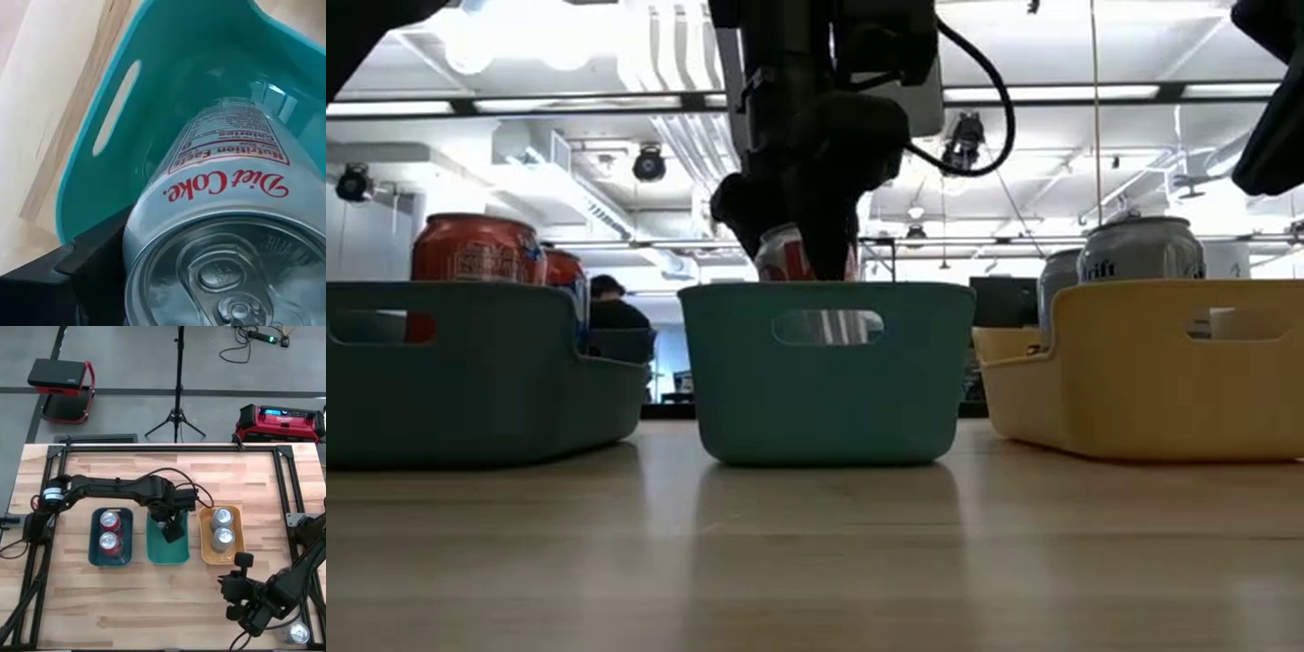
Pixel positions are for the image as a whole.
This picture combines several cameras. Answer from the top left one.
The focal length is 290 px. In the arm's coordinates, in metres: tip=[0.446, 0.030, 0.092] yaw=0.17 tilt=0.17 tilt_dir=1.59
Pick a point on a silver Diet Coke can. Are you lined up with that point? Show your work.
Silver Diet Coke can: pixel (244, 227)
Spot straight below the gripper: (233, 217)
Error right in the image ~ -0.002 m
Error up in the image ~ 0.014 m (measured in the arm's xy plane; from this camera angle, the point appears below the landing spot)
Image right, in the arm's axes = (cos(yaw), sin(yaw)) = (cos(0.17), sin(0.17)) = (0.986, 0.169)
Image up, in the arm's axes = (-sin(yaw), cos(yaw)) = (-0.169, 0.986)
Move = error right * image right + error up * image up = -0.002 * (0.986, 0.169) + 0.014 * (-0.169, 0.986) = (-0.004, 0.013) m
Target = tip + move = (0.446, 0.030) + (-0.004, 0.013) = (0.442, 0.043) m
Distance to move = sqrt((-0.004)**2 + 0.013**2) = 0.014 m
Lined up (within 0.02 m)? 0.014 < 0.02, so yes
